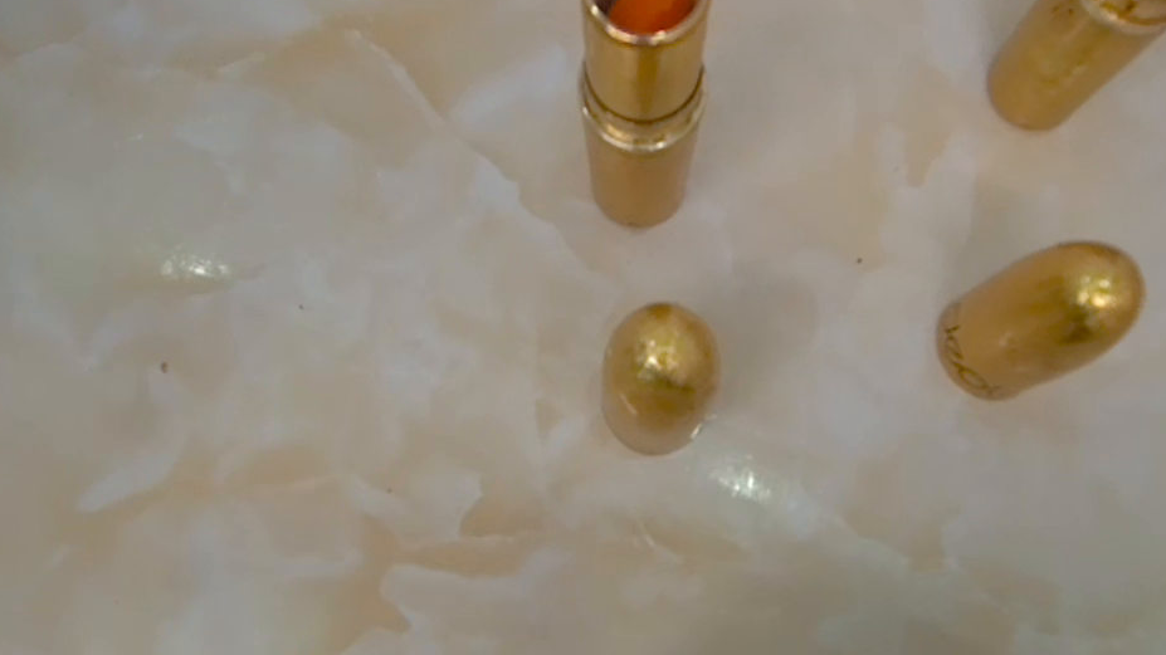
A ruler laid along the gold cap near (1054,306) would read about 36 mm.
The gold cap near (1054,306) has a depth from the camera of 123 mm.
